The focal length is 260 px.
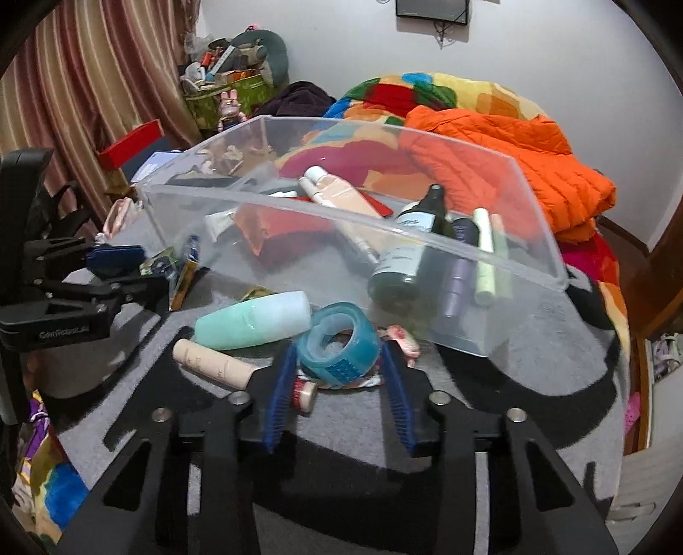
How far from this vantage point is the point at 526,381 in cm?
12.3

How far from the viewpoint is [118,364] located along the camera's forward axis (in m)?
0.129

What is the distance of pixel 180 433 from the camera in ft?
0.202

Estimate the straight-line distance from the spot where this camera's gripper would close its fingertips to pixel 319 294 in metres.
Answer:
0.038

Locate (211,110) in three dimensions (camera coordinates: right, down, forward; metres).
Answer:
(-0.840, -1.172, 1.359)

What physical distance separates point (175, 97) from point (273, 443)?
2.031 metres

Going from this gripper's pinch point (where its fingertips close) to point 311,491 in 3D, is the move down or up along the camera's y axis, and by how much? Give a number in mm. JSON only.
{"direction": "down", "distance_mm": 58}

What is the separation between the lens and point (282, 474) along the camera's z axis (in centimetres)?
9.7

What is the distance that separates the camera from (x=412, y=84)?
2.005 ft

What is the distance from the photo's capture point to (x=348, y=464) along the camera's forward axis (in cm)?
10.2

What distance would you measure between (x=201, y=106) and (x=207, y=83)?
0.183 m

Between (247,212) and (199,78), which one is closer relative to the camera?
(247,212)

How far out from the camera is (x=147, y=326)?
0.497ft

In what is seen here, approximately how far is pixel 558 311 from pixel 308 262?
0.184 m

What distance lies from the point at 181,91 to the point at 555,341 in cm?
217.2

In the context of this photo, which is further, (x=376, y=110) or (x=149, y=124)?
(x=149, y=124)

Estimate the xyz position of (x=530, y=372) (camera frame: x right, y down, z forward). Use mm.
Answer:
(124, 57, 127)

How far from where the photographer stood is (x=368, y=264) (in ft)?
0.377

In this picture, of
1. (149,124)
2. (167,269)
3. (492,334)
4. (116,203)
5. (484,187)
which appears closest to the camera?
(492,334)

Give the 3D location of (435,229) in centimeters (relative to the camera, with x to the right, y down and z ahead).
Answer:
(5.4, -2.9, 13.4)

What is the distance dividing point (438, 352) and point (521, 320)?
5.2 centimetres

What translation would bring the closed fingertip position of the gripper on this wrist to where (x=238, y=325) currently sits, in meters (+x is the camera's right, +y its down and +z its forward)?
(-0.052, -0.014, 0.003)

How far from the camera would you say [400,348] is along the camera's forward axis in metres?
0.110

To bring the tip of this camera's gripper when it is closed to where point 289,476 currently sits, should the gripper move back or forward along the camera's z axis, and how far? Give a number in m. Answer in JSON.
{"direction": "back", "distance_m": 0.032}

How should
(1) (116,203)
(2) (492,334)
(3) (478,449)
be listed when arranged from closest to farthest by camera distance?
(3) (478,449)
(2) (492,334)
(1) (116,203)

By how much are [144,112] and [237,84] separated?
0.657m

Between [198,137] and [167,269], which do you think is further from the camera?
[198,137]
